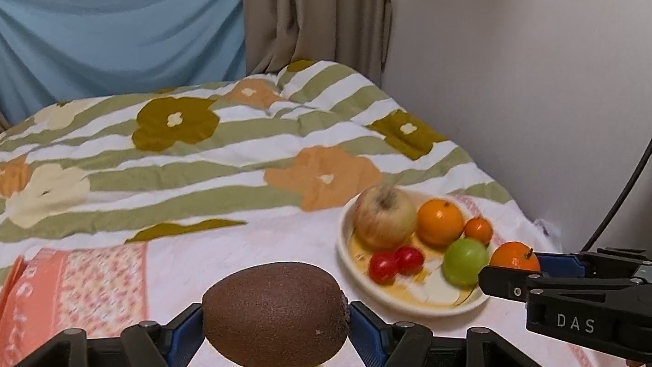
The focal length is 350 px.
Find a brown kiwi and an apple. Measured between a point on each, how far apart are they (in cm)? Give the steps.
Brown kiwi: at (276, 315), depth ≈ 13.0 cm
Apple: at (382, 218), depth ≈ 35.2 cm
Difference in the image plane ≈ 12.0 cm
Depth difference = 35.2 - 13.0 = 22.2 cm
Distance = √(difference in the image plane² + depth difference²) = √(12.0² + 22.2²) = 25.2 cm
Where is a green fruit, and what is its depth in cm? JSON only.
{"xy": [465, 262], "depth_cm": 32.9}
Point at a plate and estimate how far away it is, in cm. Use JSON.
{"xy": [346, 253], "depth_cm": 34.8}
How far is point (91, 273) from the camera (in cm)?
35.9
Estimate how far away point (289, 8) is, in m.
1.054
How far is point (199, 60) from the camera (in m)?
1.353
